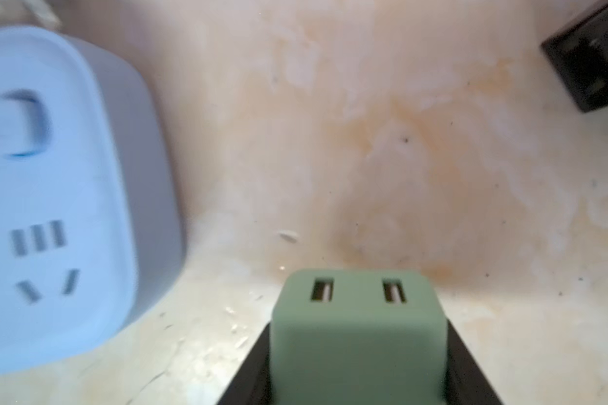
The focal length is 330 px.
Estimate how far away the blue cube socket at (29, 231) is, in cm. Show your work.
Actual span ≈ 9.8 cm
Endpoints: (29, 27), (29, 367)
Span in the image = 367 − 27 = 340 px
Depth = focal length × actual span / span in the image = 330 × 9.8 / 340 = 9.5 cm
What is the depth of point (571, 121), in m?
0.124
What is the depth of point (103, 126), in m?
0.098
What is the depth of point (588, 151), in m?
0.124
